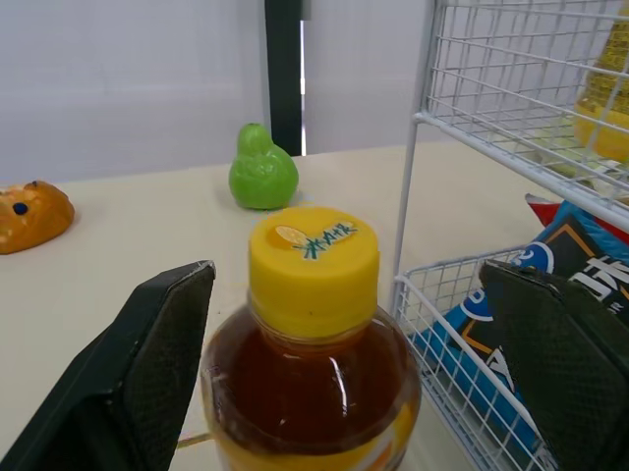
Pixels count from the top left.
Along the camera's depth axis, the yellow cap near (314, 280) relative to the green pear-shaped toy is closer.
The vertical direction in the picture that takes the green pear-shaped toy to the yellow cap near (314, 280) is down.
